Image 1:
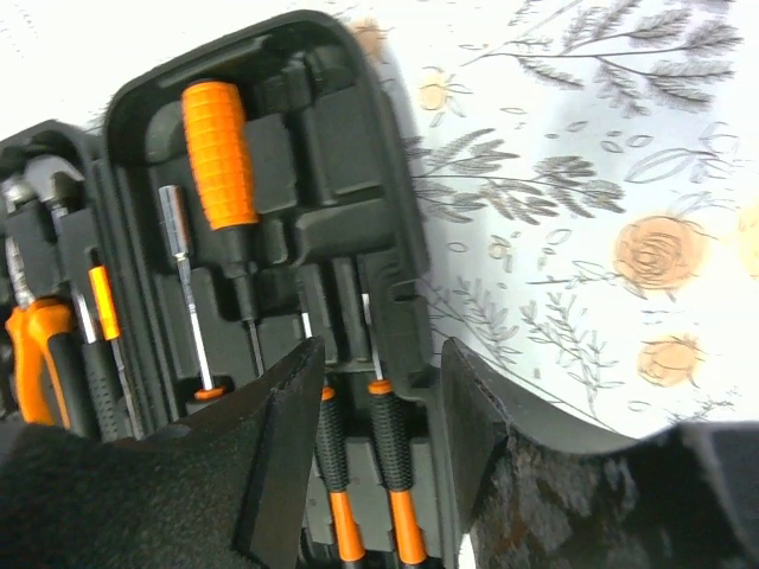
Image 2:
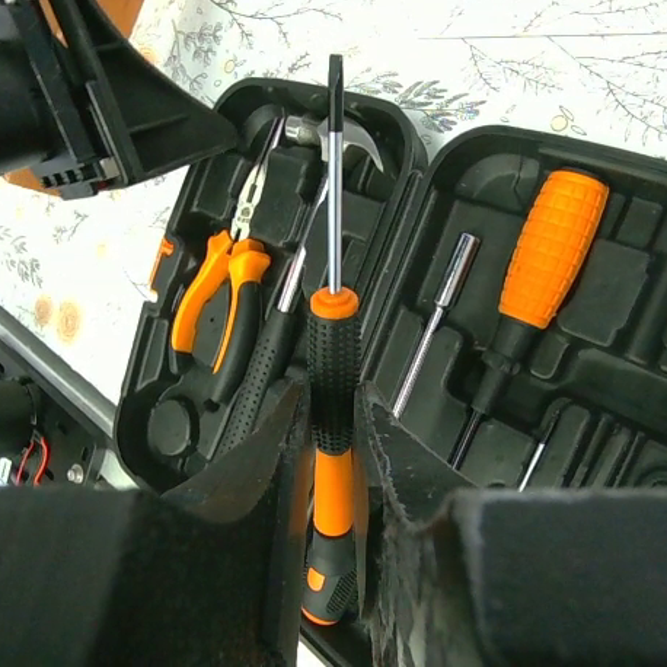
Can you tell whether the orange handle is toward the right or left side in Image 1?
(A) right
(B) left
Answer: B
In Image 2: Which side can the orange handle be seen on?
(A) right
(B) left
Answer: A
